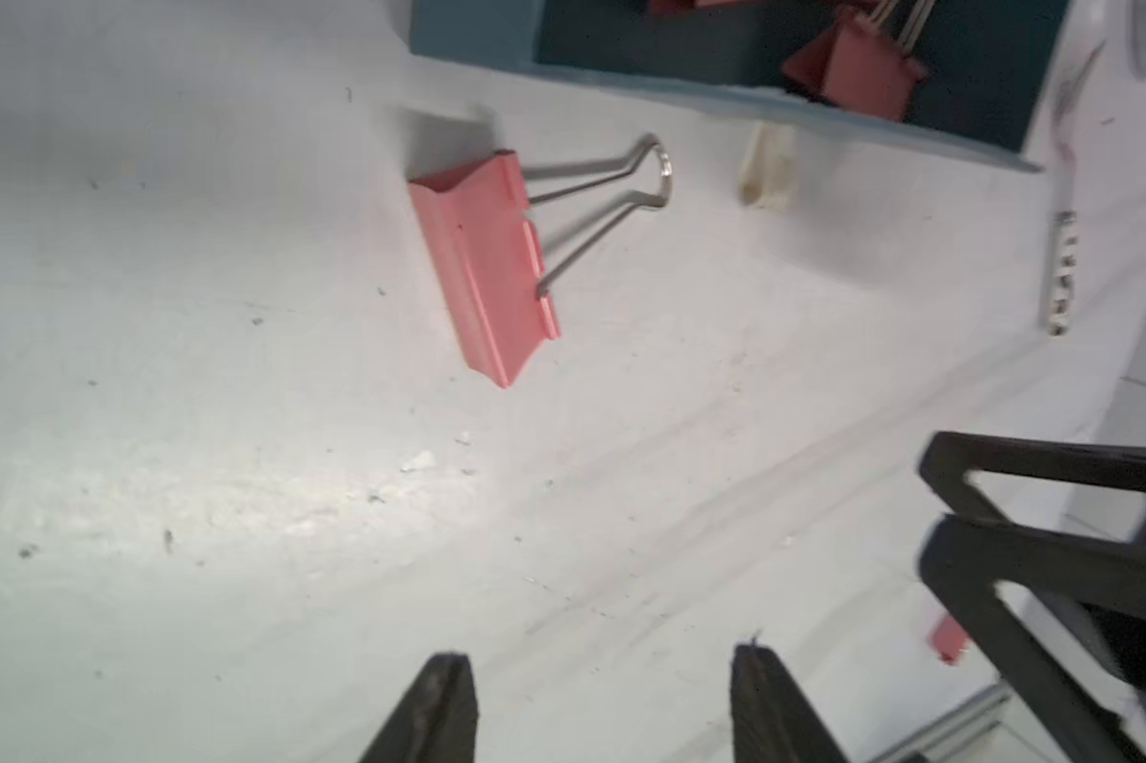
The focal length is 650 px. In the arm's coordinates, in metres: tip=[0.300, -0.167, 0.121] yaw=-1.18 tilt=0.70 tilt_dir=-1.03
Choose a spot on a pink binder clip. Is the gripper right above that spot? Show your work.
Pink binder clip: at (472, 204)
Spot straight below the gripper: (342, 412)
Offset right in the image ≈ 0.031 m
Offset up in the image ≈ 0.048 m
Image right, in the arm's axes = (cos(yaw), sin(yaw)) = (cos(-1.18), sin(-1.18)) = (0.381, -0.925)
Image up, in the arm's axes = (-sin(yaw), cos(yaw)) = (0.925, 0.381)
Move = offset right × image right + offset up × image up = 0.031 × (0.381, -0.925) + 0.048 × (0.925, 0.381) = (0.056, -0.010) m
Goal = tip + move = (0.300, -0.167) + (0.056, -0.010) = (0.356, -0.177) m
Length of the move = √(0.056² + (-0.010)²) = 0.057 m
Lined up (within 0.02 m)? 0.057 ≥ 0.02, so no
